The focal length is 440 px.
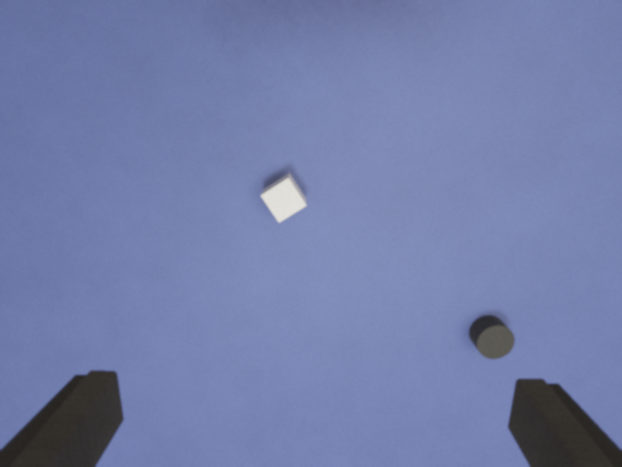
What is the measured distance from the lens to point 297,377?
0.47 meters

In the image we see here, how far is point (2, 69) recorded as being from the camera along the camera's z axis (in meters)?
0.38

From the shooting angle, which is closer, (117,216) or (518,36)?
(518,36)

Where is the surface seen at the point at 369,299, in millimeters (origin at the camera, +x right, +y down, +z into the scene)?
(60, 67, 447)

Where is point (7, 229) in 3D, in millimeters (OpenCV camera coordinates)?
(-291, -4, 419)

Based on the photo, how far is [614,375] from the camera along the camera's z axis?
0.48 m

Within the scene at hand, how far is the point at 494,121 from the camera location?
40.0 cm

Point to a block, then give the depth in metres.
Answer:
(284, 197), 0.386 metres

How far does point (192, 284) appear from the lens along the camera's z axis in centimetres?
43.9

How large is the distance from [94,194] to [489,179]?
373mm

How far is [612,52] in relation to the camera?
1.264 feet

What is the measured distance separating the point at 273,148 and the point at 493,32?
216 millimetres

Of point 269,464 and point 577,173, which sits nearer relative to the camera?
point 577,173

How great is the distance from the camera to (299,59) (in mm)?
381

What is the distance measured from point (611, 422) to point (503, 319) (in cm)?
19.2

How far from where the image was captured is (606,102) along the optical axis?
1.304 feet

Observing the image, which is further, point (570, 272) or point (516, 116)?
point (570, 272)

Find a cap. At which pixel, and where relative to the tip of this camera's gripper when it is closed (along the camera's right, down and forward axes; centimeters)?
[491, 337], offset (17.9, 6.5, 33.6)

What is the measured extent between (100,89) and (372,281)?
1.012ft
